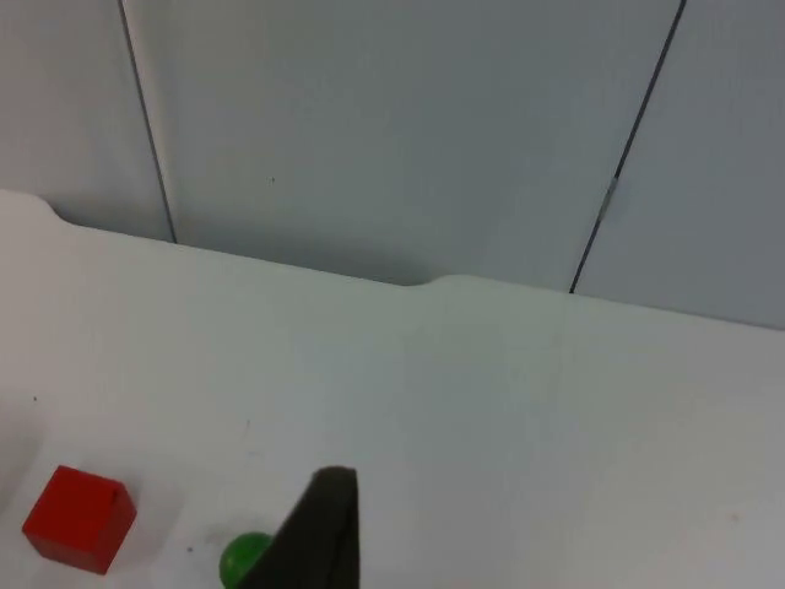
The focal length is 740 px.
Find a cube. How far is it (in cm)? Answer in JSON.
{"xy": [77, 518], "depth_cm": 49.8}
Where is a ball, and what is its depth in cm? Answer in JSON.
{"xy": [243, 558], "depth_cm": 50.0}
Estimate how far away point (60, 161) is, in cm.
71.8
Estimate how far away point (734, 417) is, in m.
0.653
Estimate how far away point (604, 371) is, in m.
0.676
